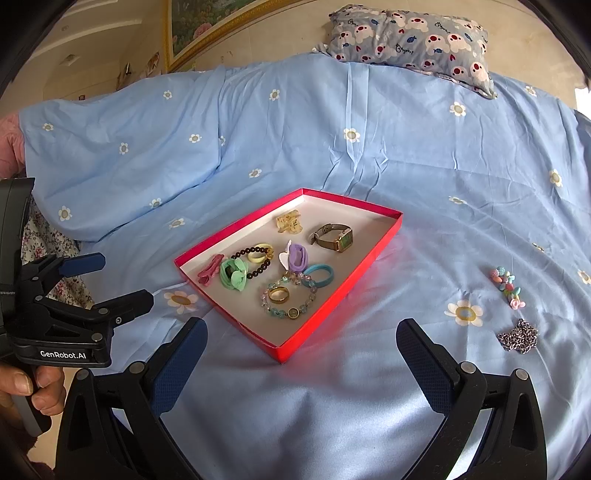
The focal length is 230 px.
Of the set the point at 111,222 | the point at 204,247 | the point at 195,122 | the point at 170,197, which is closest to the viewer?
the point at 204,247

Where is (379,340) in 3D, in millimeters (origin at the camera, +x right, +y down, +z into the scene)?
(68, 76, 176)

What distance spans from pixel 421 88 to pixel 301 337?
67.6cm

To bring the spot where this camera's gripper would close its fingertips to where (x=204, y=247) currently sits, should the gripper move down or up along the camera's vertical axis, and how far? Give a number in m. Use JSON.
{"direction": "up", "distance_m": 0.044}

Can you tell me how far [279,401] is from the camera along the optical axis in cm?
13.8

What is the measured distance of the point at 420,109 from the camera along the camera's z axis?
461 mm

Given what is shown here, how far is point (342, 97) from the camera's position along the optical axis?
53.8cm

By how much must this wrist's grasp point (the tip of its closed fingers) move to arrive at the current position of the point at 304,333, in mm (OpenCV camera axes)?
(3, 32, 56)

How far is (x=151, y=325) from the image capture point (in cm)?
20.0

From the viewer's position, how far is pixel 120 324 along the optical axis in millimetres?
109

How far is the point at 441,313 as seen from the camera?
194 millimetres

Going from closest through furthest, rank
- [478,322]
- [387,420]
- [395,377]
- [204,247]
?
[387,420] < [395,377] < [478,322] < [204,247]

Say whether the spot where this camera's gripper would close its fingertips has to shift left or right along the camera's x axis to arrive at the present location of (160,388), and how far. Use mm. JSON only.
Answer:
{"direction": "left", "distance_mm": 49}

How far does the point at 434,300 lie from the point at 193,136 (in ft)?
3.129

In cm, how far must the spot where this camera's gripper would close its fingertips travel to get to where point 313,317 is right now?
6.4

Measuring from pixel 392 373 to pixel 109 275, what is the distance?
524mm

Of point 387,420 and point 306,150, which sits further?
point 306,150

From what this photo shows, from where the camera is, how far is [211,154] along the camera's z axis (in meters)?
0.788

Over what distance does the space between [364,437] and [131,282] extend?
42.6 centimetres

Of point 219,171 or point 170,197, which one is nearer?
point 170,197

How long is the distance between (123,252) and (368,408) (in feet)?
1.851

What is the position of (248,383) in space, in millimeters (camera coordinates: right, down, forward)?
(-41, 103, 155)

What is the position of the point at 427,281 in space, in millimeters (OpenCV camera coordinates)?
(150, 34, 236)

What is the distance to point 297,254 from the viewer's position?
0.965ft

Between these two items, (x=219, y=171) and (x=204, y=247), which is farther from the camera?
(x=219, y=171)

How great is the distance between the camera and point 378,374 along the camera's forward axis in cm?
14.8

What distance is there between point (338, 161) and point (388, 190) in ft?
0.602
